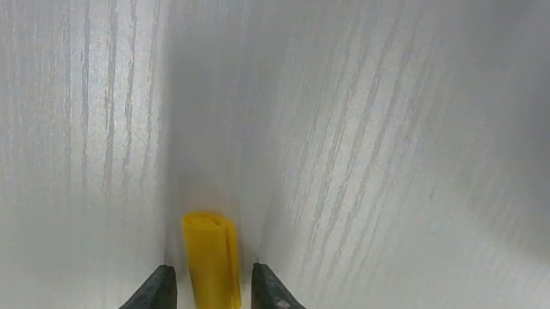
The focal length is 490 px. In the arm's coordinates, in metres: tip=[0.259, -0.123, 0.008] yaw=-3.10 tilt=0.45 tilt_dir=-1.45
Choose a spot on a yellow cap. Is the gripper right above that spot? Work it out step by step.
Yellow cap: at (209, 230)
Going straight down, the gripper lands at: (212, 275)
Offset right in the picture ≈ 0.000 m
Offset up in the picture ≈ 0.017 m
Picture right, in the arm's axes = (cos(yaw), sin(yaw)) = (cos(-3.10), sin(-3.10)) = (-0.999, -0.042)
Picture up, in the arm's axes = (-sin(yaw), cos(yaw)) = (0.042, -0.999)
Move = offset right × picture right + offset up × picture up = 0.000 × (-0.999, -0.042) + 0.017 × (0.042, -0.999) = (0.001, -0.017) m
Target = tip + move = (0.259, -0.123) + (0.001, -0.017) = (0.260, -0.140) m
Distance to move = √(0.001² + (-0.017)²) = 0.017 m
Lined up (within 0.02 m)? 0.017 < 0.02, so yes
